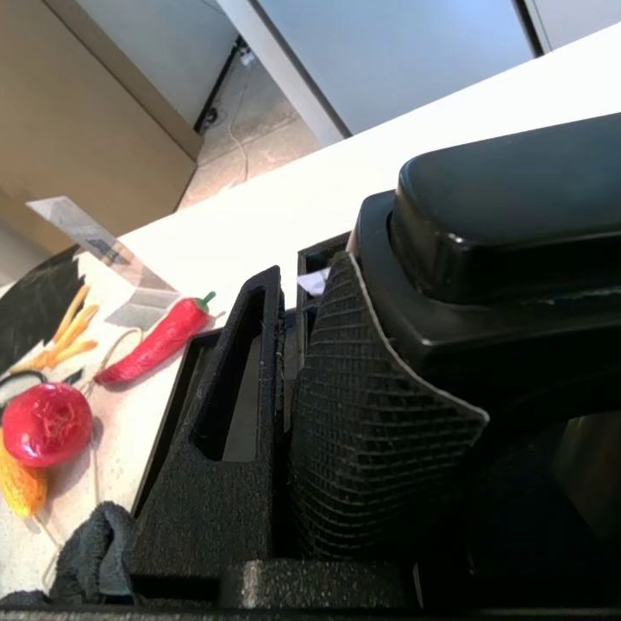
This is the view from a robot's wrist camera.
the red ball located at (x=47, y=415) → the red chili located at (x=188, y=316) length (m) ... 0.155
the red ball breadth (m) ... 0.078
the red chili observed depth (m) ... 0.525
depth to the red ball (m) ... 0.501
